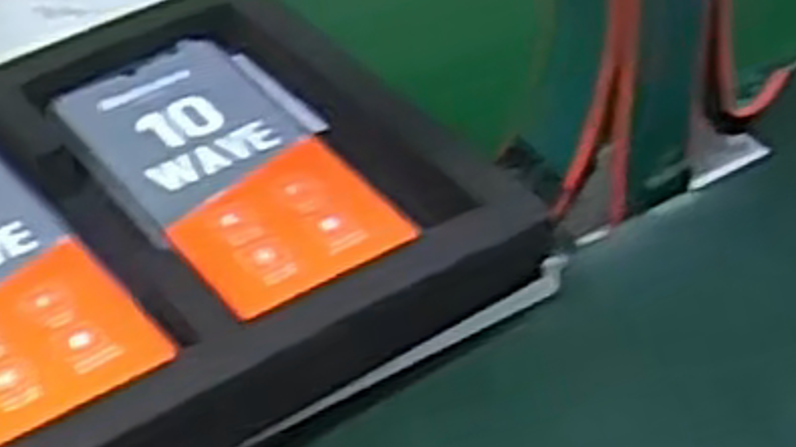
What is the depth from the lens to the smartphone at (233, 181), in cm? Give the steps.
Edge pixels: (51, 107), (418, 232)
Physical span across the view ≈ 15.2 cm
Span in pixels = √((418 - 51)² + (232 - 107)²) = 388 px
Focal length ≈ 1470 px
Distance from the camera = focal length × physical span / span in pixels = 1470 × 15.2 / 388 = 57.6 cm
